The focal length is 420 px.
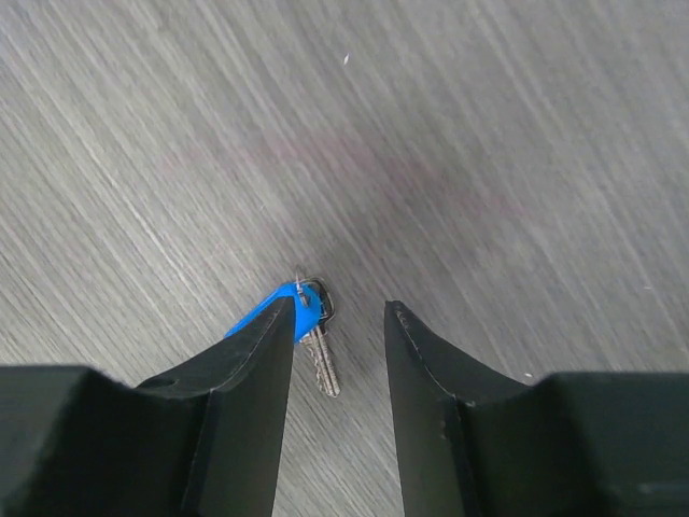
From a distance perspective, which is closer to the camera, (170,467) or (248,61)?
(170,467)

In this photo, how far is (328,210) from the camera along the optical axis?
172 mm

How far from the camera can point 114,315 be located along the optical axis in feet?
0.569

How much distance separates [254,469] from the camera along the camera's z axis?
0.085 m

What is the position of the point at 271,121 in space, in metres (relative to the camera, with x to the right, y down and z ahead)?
(-0.029, -0.054, 0.167)

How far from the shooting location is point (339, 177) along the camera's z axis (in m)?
0.171

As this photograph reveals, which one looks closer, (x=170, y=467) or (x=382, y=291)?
(x=170, y=467)

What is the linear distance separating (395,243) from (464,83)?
7.0cm

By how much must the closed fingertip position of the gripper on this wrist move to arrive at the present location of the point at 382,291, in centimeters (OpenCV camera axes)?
(1.8, -0.4, 2.8)

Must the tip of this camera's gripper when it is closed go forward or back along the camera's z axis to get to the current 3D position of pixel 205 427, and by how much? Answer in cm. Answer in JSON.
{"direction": "back", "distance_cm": 9.4}

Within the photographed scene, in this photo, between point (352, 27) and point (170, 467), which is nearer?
point (170, 467)

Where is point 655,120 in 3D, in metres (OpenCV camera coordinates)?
(0.129, -0.057, 0.174)

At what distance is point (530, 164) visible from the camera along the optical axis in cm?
17.4

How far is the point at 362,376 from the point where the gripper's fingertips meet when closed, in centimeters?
4.7

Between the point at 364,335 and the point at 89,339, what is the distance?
0.115 metres

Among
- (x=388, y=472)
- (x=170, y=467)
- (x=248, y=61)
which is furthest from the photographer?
(x=388, y=472)

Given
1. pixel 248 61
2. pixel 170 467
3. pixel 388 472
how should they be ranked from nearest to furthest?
pixel 170 467, pixel 248 61, pixel 388 472

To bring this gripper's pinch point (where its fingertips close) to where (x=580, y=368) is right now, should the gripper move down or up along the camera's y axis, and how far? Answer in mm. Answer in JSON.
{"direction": "down", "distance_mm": 31}

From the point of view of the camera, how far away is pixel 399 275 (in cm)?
17.7

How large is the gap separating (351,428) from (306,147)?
0.121m

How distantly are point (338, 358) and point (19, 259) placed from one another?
136mm

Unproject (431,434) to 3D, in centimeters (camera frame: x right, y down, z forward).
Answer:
(1.4, 2.9, 6.8)

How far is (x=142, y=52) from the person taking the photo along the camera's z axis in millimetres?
162

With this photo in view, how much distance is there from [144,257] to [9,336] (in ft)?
0.216

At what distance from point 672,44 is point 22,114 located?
0.856 ft

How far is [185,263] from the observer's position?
17.2cm

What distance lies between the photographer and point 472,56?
16.7 cm
